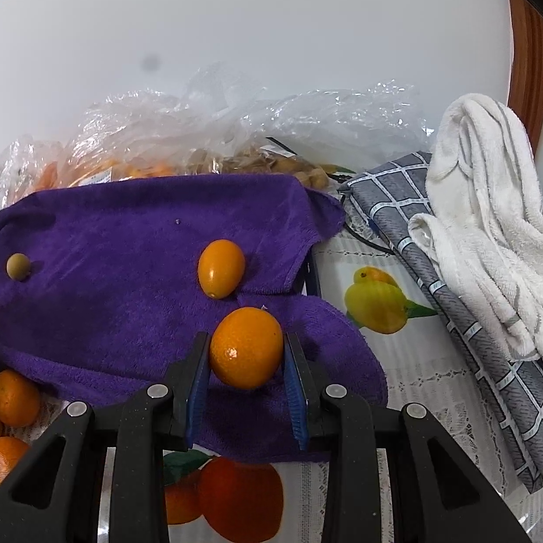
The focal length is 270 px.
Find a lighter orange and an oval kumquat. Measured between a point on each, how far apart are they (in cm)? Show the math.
Lighter orange: at (246, 348), depth ≈ 10.1 cm
Oval kumquat: at (220, 269), depth ≈ 17.1 cm
Difference in the image plane ≈ 3.5 cm
Depth difference = 17.1 - 10.1 = 7.0 cm
Straight-line distance = √(difference in the image plane² + depth difference²) = √(3.5² + 7.0²) = 7.8 cm
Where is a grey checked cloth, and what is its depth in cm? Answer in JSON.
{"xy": [461, 298], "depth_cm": 14.0}
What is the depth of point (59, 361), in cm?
14.6
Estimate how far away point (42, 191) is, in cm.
26.0
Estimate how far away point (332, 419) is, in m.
0.068
